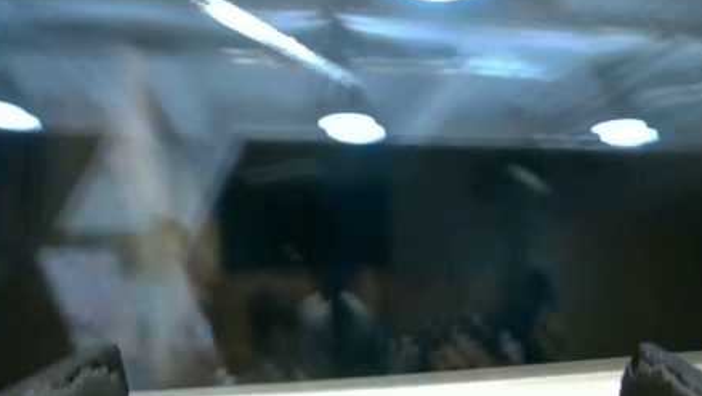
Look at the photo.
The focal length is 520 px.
So how far away from us is the spot at pixel (675, 198) in this picture?
1: 1.9ft 2: 8.9ft 3: 4.1ft

3

what is distance of the spot at pixel (472, 148) to the camera
1: 7.7ft 2: 4.1ft

2

Find the distance between the spot at pixel (10, 117) and the spot at pixel (153, 8).
1: 5.2ft 2: 1.2ft 3: 2.5ft

2

What distance separates the spot at pixel (472, 29) from the spot at pixel (472, 148)?
1: 1.1ft 2: 2.1ft

1

how far away is the spot at pixel (10, 117) from the camera in this shot
1: 7.6ft 2: 36.3ft 3: 16.7ft 4: 3.5ft

4

What's the depth of the spot at pixel (153, 8) in this frame?
1: 0.9ft 2: 8.1ft 3: 1.8ft 4: 3.9ft

4

